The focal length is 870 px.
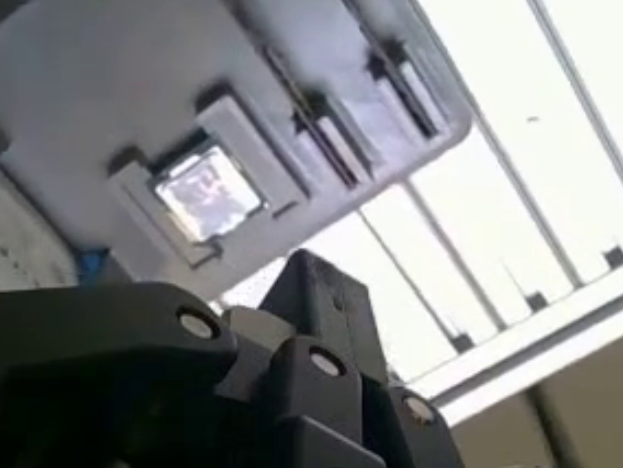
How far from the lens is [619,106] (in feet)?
1.207

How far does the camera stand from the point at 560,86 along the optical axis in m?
0.363

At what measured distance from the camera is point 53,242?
363mm

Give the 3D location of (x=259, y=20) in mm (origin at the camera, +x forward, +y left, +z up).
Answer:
(340, 20, 80)

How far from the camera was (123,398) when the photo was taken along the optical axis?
10.0cm

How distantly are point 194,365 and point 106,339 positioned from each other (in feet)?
0.040

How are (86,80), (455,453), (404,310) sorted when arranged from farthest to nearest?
(404,310)
(86,80)
(455,453)

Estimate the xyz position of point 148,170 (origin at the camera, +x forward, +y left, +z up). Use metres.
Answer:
(0.358, 0.067, 0.025)

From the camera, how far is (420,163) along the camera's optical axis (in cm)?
36.8

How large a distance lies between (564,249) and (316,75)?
140 mm

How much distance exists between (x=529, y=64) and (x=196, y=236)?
15.3cm

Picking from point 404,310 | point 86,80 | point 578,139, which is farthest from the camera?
point 404,310

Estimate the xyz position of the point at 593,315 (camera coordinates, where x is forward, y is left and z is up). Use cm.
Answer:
(41.3, -13.4, -3.9)

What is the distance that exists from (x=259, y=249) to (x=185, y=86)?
0.078m

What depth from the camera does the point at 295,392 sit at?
106mm

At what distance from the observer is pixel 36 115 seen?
354mm

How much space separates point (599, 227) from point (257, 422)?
31.9 cm

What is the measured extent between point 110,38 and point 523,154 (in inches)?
6.92

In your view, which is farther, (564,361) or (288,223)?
(564,361)

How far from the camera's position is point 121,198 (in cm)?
36.2

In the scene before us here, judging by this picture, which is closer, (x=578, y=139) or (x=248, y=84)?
(x=248, y=84)

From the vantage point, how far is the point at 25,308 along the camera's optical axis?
0.314ft

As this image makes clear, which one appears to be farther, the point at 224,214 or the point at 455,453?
the point at 224,214
